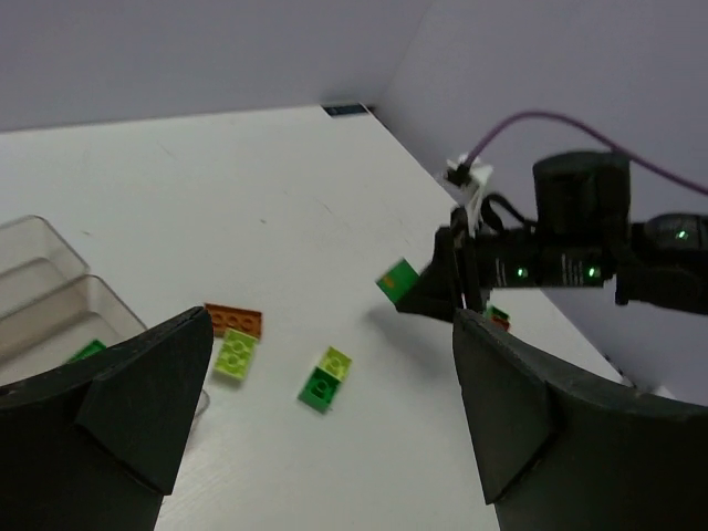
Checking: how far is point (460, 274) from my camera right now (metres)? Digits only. 0.420
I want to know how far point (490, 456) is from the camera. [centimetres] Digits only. 10.9
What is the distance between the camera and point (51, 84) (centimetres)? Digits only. 48.7
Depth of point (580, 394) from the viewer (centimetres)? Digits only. 7.4
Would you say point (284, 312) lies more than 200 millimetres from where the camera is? yes
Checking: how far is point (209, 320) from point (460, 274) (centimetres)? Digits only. 31.3
